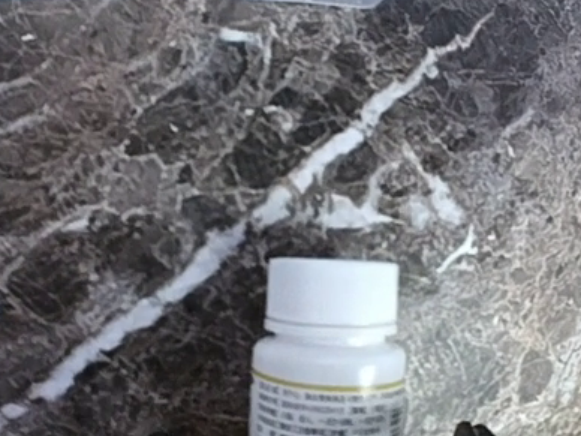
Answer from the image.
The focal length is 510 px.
Point to the white pill bottle. (Use "NOT_FOUND" if it's out of view.)
=> (324, 399)
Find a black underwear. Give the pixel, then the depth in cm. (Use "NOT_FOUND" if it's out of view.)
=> NOT_FOUND
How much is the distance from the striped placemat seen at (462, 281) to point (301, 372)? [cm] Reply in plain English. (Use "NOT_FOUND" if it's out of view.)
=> NOT_FOUND
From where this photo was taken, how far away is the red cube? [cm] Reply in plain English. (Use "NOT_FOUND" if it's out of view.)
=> NOT_FOUND
Who's closer to the camera, point (420, 183) or point (69, 21)? Reply in plain English.
=> Point (69, 21) sits closer.
